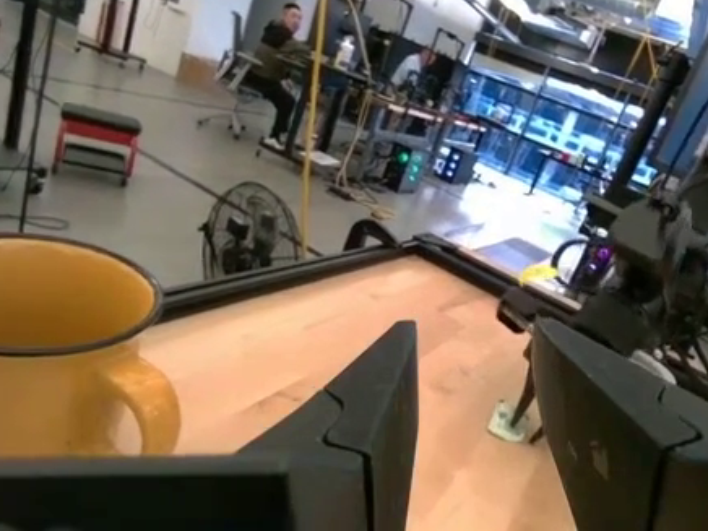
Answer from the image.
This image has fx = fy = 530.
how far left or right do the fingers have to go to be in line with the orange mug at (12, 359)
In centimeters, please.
left: 17.5 cm

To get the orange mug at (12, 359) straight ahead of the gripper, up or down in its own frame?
down

